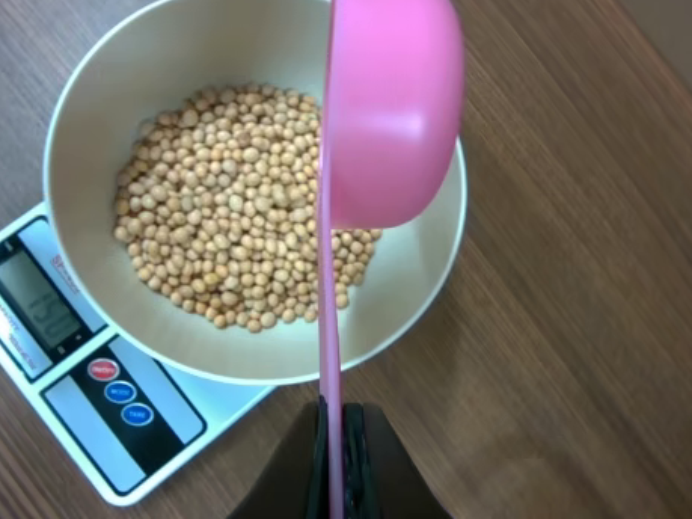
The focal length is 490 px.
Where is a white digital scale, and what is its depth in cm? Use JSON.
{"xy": [133, 414], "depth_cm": 24.5}
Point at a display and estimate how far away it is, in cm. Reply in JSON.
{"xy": [53, 323], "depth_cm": 24.6}
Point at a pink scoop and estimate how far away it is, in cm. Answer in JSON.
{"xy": [395, 61], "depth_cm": 10.6}
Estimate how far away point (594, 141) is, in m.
0.352
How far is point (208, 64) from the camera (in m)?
0.237
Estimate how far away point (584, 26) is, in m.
0.369
